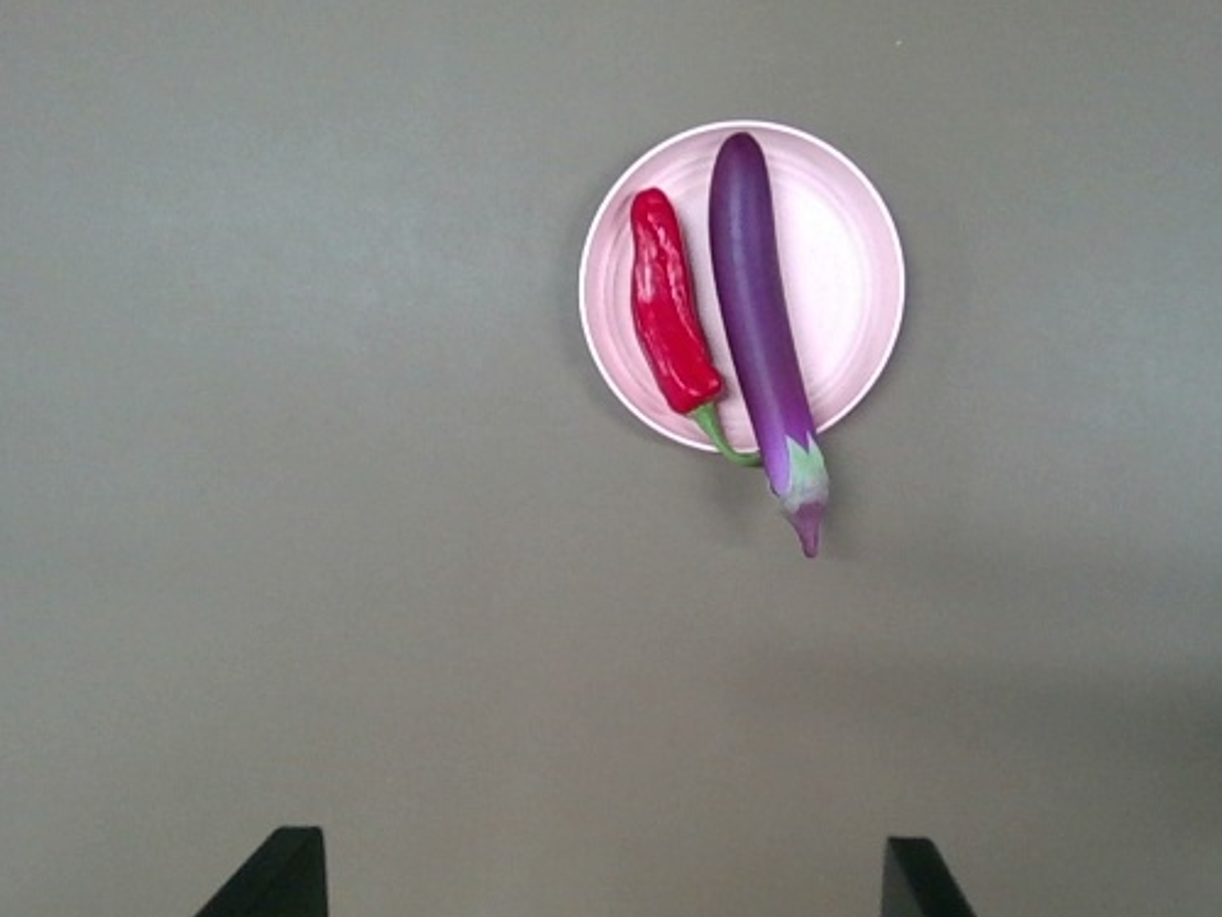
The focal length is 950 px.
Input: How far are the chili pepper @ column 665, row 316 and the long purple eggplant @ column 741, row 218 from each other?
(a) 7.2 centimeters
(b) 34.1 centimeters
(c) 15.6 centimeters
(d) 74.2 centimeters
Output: (a) 7.2 centimeters
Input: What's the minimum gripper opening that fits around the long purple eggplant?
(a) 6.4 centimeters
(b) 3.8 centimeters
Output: (b) 3.8 centimeters
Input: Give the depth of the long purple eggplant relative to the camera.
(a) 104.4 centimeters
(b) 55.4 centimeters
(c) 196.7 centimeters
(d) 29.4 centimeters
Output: (b) 55.4 centimeters
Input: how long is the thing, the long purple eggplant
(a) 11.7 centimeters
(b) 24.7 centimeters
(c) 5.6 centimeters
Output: (b) 24.7 centimeters
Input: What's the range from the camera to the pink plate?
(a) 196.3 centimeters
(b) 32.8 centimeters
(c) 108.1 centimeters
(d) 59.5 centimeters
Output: (d) 59.5 centimeters
